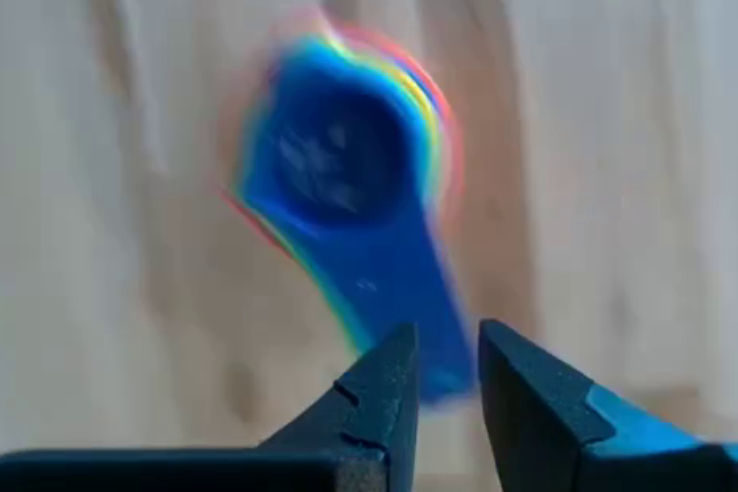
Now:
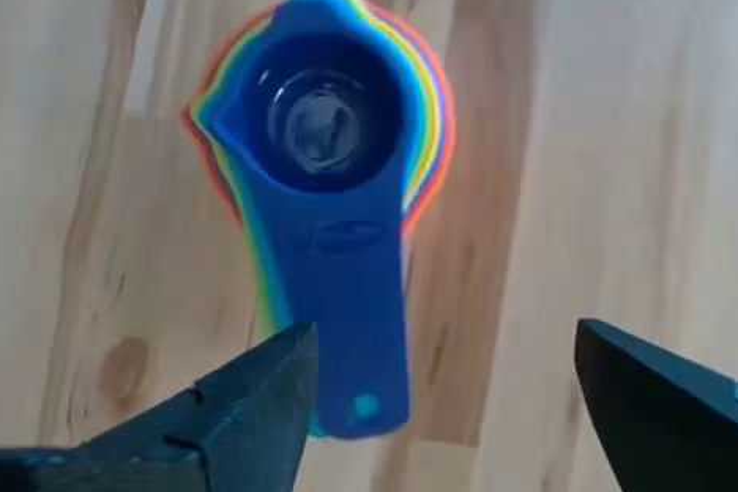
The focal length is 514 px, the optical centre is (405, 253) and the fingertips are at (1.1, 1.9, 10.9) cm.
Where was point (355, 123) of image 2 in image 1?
[368, 153]
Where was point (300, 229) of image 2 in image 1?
[354, 265]
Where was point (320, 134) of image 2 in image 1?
[342, 171]
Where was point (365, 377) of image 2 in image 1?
[436, 356]
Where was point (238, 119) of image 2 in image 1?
[273, 187]
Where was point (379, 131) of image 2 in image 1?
[389, 155]
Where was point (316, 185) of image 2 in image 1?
[354, 222]
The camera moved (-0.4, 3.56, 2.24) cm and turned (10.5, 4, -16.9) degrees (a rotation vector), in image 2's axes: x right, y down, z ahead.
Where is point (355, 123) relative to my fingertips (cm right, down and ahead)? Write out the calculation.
Match in image 1: (368, 153)
Lens distortion: small
Without the rotation = (368, 153) rotated by (-10.5, -4, 16.9) degrees = (350, 235)
Disparity in y = 235 - 123 = 112 px
Pixels from centre = 235 - 253 = -18 px
Depth = (focal length · move down - pixels from centre · move ahead) / disparity = (514 · 3.56 - (-18) · 2.24) / 112 = (1829.84 - (-40.32)) / 112 = 1870.16 / 112 = 16.7 cm
Right of the camera = (x - centre x) · depth / focal length = (355 - 405) · 16.7 / 514 = -1.6 cm
Down from the camera = (y - centre y) · depth / focal length = (123 - 253) · 16.7 / 514 = -4.2 cm
From the fingertips = (right, down, depth) - fingertips = (-1.6, -4.2, 16.7) - (1.1, 1.9, 10.9) = (-2.7, -6.1, 5.8) cm
Is that point where the fingertips would close? no
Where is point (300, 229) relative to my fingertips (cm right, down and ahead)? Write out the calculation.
Match in image 1: (354, 265)
Lens distortion: small
Without the rotation = (354, 265) rotated by (-10.5, -4, 16.9) degrees = (301, 339)
Disparity in y = 339 - 229 = 110 px
Pixels from centre = 339 - 253 = 86 px
Depth = (focal length · move down - pixels from centre · move ahead) / disparity = (514 · 3.56 - 86 · 2.24) / 110 = (1829.84 - 192.64) / 110 = 1637.2 / 110 = 14.9 cm
Right of the camera = (x - centre x) · depth / focal length = (300 - 405) · 14.9 / 514 = -3.0 cm
Down from the camera = (y - centre y) · depth / focal length = (229 - 253) · 14.9 / 514 = -0.7 cm
From the fingertips = (right, down, depth) - fingertips = (-3.0, -0.7, 14.9) - (1.1, 1.9, 10.9) = (-4.1, -2.6, 4.0) cm
Is that point where the fingertips would close? no
